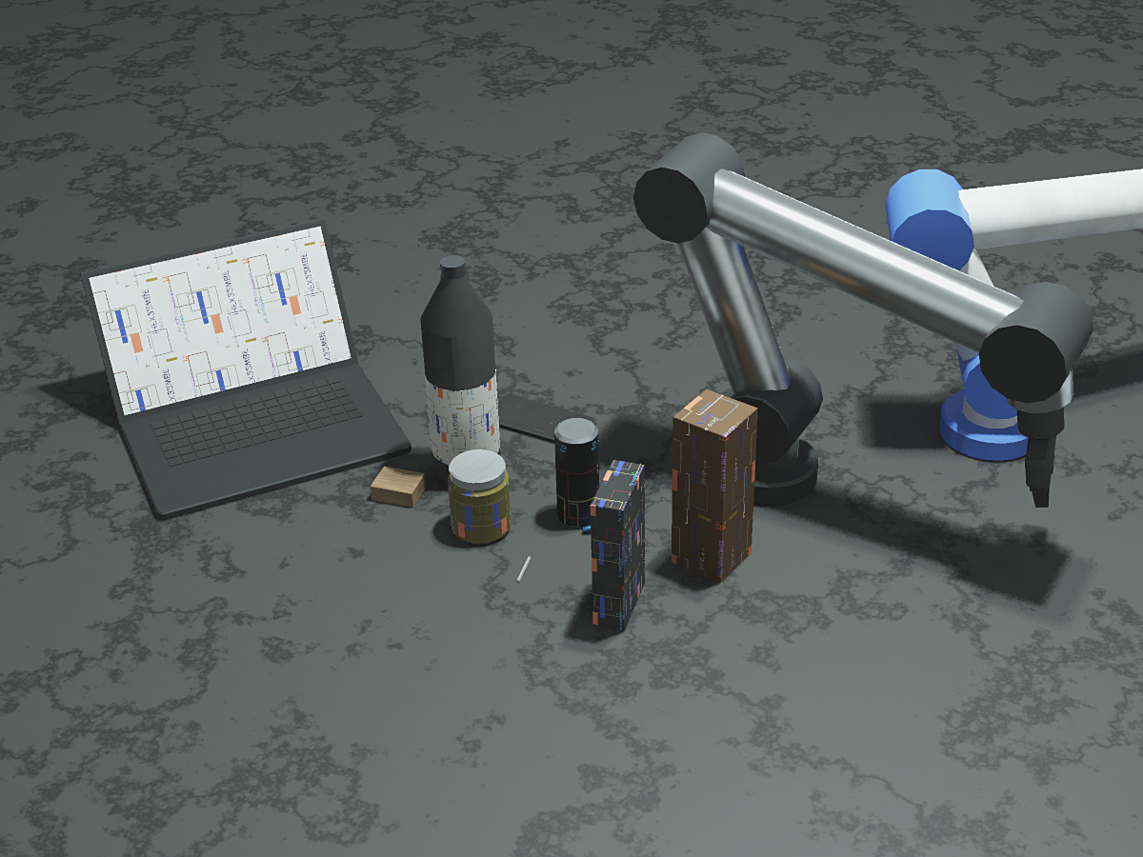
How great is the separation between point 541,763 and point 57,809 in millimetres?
499

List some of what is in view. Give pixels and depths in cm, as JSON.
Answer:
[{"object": "box", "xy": [712, 485], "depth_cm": 195.8}, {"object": "can", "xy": [576, 470], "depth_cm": 207.1}]

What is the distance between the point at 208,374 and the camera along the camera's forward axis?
92.65 inches

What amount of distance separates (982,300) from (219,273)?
3.424ft

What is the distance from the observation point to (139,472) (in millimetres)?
2234

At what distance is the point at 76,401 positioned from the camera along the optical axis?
238.7 cm

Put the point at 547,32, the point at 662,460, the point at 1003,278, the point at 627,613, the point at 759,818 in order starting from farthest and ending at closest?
1. the point at 547,32
2. the point at 1003,278
3. the point at 662,460
4. the point at 627,613
5. the point at 759,818

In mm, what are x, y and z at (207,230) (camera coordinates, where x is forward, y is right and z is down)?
(2793, -593, -322)

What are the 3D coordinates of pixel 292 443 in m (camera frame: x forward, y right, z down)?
(2.270, -0.368, 0.020)

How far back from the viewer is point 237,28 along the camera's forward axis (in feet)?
11.54

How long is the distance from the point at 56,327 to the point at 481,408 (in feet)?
2.59

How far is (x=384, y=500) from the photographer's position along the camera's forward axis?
2.17 meters

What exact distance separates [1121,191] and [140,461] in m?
1.30

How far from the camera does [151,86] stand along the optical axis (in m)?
3.28

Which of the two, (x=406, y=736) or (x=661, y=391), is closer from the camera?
(x=406, y=736)

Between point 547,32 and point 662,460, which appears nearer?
point 662,460

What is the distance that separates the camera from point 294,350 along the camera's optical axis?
94.22 inches

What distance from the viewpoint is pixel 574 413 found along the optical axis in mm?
2317
